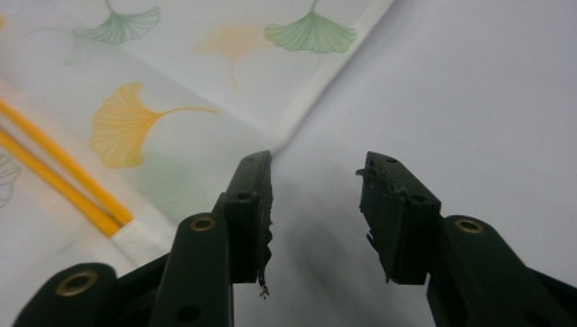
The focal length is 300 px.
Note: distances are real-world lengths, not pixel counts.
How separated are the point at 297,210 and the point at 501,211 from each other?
93 mm

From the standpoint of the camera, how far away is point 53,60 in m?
0.181

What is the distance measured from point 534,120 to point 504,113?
1.6cm

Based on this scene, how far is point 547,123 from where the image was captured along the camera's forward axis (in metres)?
0.162

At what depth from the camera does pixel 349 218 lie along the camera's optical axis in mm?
133

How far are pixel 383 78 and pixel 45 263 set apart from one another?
0.630 feet

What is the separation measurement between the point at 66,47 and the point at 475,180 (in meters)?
0.252

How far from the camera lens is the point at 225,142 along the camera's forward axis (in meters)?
0.152

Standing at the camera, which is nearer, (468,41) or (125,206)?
(125,206)

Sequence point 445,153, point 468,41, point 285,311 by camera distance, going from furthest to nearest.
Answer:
point 468,41 > point 445,153 > point 285,311

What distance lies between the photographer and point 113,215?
0.132 metres

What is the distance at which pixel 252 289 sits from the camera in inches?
4.61

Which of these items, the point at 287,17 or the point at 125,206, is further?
the point at 287,17

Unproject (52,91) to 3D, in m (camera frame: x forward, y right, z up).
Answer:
(0.167, -0.134, 0.041)

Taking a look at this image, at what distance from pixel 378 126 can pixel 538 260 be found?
9.0 cm

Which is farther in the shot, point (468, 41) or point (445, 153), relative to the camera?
point (468, 41)

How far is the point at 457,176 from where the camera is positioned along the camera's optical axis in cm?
14.4

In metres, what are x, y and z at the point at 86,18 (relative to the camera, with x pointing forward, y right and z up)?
(0.206, -0.142, 0.102)

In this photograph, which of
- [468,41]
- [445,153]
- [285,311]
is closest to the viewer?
[285,311]

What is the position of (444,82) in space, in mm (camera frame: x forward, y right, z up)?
(178, 95, 49)

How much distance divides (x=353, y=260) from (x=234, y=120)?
0.093m

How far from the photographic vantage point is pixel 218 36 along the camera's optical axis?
7.60 inches

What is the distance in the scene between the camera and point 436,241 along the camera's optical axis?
0.071 m
